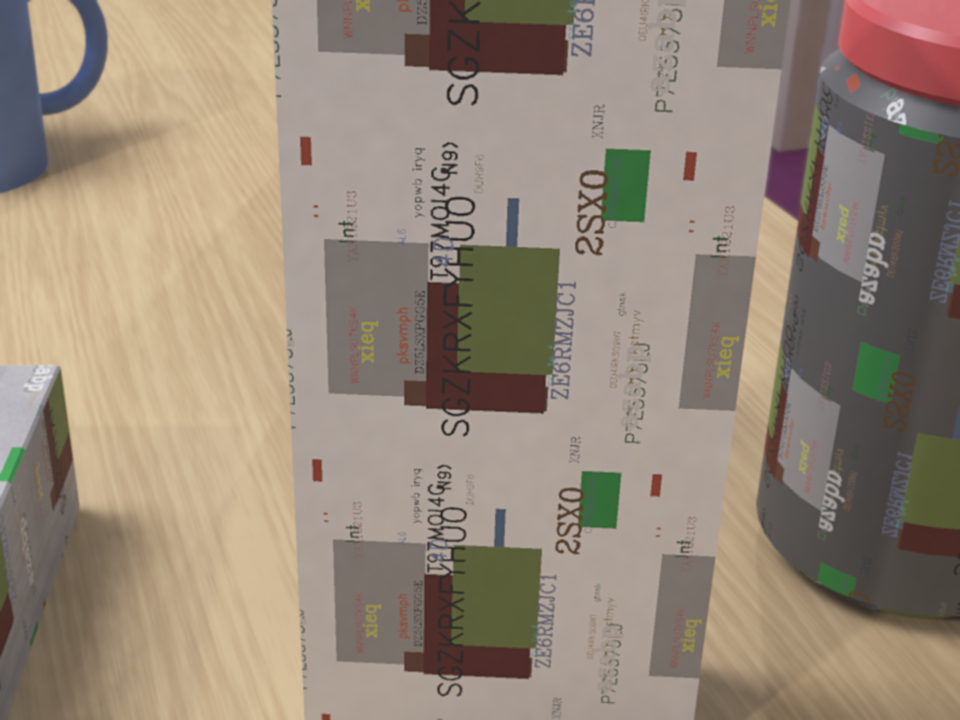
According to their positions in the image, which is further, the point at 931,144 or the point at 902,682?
the point at 902,682

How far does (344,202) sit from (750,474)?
0.685 ft

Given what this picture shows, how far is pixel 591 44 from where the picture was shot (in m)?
0.241

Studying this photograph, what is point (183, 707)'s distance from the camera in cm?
33.3

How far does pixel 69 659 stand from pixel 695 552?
158 millimetres

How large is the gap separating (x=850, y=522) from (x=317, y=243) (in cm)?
16.8

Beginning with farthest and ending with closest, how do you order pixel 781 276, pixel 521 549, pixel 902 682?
1. pixel 781 276
2. pixel 902 682
3. pixel 521 549

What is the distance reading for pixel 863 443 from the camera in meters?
0.346

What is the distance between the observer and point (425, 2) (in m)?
0.239

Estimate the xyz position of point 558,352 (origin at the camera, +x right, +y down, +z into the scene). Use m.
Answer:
(0.015, -0.001, 0.271)

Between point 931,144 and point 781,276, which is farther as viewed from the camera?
point 781,276

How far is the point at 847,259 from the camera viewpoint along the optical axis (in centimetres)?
33.3

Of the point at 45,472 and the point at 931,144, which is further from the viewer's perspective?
the point at 45,472

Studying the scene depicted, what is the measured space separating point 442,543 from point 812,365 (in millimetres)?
114

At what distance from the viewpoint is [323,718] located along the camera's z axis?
1.047 feet

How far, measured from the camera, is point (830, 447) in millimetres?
354

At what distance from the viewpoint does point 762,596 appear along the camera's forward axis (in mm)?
375

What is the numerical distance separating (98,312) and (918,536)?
29.6 centimetres

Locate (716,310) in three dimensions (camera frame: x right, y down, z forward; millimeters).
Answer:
(44, -9, 265)

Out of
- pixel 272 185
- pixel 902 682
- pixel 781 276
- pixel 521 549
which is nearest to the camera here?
pixel 521 549

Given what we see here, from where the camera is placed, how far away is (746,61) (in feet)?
0.792

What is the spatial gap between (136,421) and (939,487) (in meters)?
0.241

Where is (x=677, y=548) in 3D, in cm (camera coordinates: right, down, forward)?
(4.1, 3.9, 29.2)
